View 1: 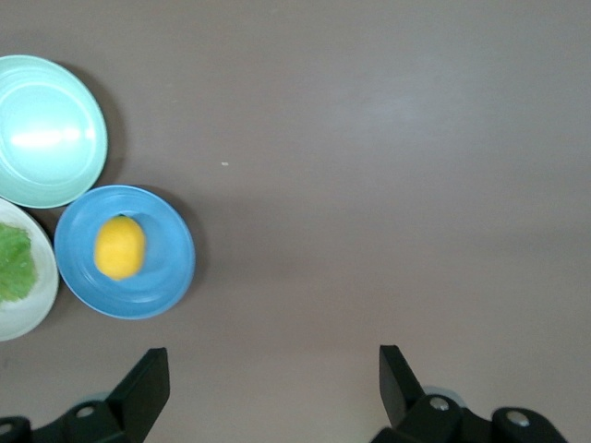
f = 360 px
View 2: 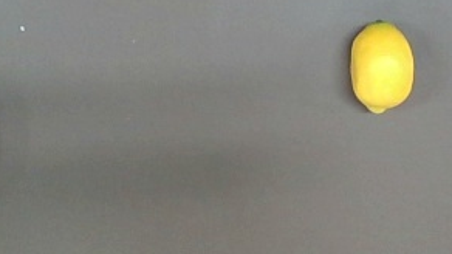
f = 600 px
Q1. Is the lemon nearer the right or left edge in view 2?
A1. right

